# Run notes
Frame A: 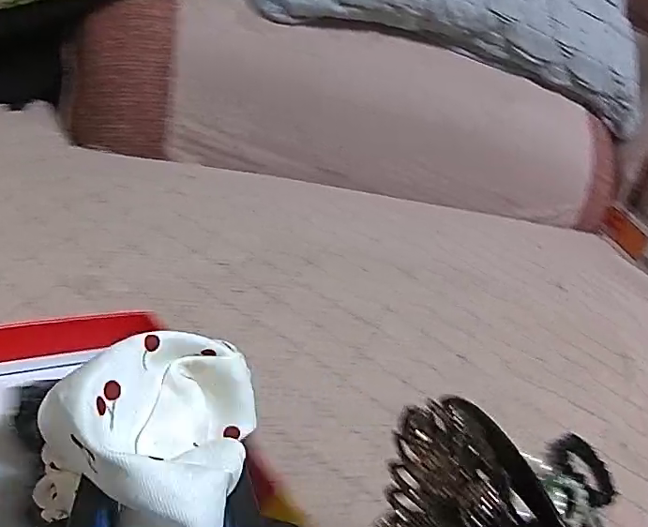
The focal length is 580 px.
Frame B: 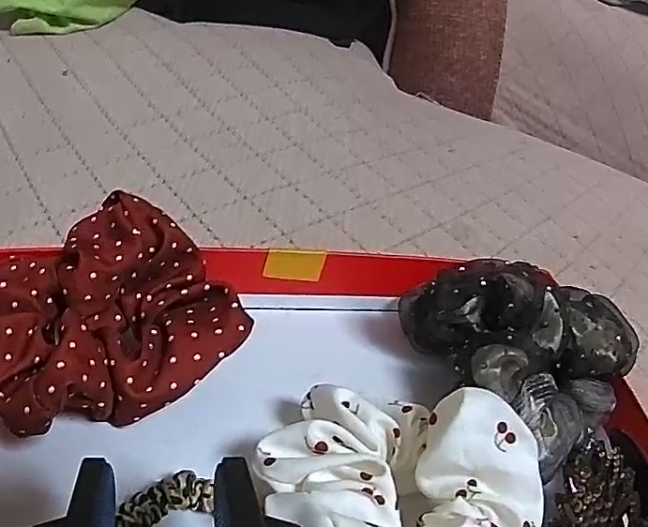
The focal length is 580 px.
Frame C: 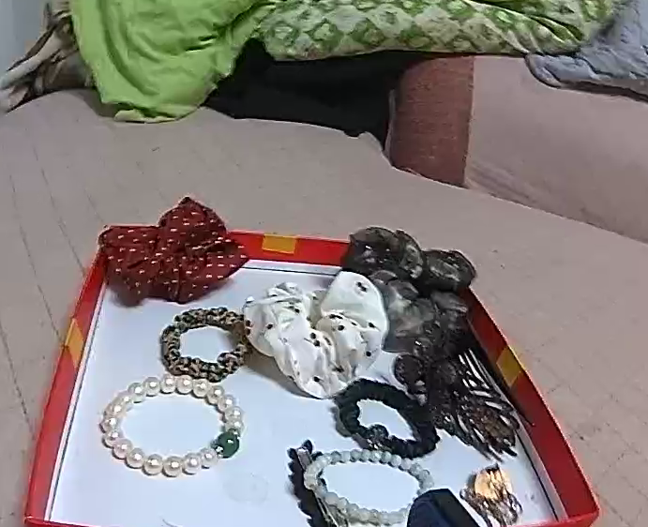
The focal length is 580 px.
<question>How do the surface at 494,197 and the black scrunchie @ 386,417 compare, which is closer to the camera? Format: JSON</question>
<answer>{"answer": "black scrunchie @ 386,417"}</answer>
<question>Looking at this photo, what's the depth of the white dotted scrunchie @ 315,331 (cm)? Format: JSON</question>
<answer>{"answer_cm": 31.3}</answer>
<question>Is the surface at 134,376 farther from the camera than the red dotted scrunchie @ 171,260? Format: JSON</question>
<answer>{"answer": false}</answer>
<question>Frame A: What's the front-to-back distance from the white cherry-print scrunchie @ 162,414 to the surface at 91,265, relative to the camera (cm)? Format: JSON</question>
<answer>{"answer_cm": 25.1}</answer>
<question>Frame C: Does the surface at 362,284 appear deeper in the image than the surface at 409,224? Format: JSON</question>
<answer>{"answer": false}</answer>
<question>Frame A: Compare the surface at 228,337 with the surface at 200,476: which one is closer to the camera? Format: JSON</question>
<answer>{"answer": "surface at 200,476"}</answer>
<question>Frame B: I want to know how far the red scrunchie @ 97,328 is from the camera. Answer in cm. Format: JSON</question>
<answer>{"answer_cm": 16.3}</answer>
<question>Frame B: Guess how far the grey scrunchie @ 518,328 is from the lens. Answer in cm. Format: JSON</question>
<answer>{"answer_cm": 20.3}</answer>
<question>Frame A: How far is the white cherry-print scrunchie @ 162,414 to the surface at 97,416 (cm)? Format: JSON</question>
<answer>{"answer_cm": 1.4}</answer>
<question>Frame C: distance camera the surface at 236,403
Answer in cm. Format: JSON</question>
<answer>{"answer_cm": 29.5}</answer>
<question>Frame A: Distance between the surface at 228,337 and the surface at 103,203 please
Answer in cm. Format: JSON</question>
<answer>{"answer_cm": 17.5}</answer>
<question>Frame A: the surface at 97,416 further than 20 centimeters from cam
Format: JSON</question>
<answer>{"answer": false}</answer>
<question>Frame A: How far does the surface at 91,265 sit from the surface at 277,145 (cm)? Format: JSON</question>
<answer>{"answer_cm": 31.0}</answer>
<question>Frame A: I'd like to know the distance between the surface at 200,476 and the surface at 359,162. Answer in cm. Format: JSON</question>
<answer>{"answer_cm": 59.2}</answer>
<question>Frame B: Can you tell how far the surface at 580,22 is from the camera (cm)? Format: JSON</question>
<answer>{"answer_cm": 52.0}</answer>
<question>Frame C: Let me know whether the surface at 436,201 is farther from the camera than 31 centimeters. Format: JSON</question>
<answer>{"answer": true}</answer>
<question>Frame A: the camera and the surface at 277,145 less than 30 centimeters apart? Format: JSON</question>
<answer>{"answer": false}</answer>
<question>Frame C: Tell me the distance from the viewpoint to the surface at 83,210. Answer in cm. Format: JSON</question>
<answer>{"answer_cm": 48.7}</answer>
